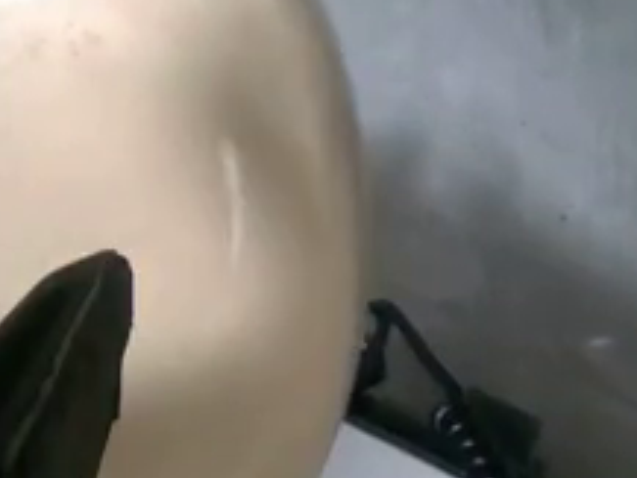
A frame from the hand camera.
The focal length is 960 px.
- Along the viewing direction, how far away is the surface at column 620, row 241 (mm)? A rough figure will do.
- 628 mm.
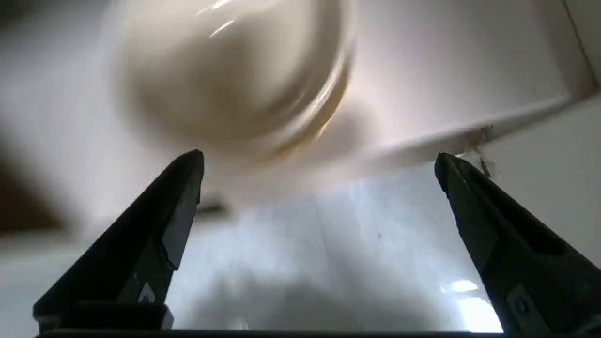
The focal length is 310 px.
- Along the viewing direction, how far away is the surface at column 551, row 202 (mm)? A rough figure will do.
- 261 mm.
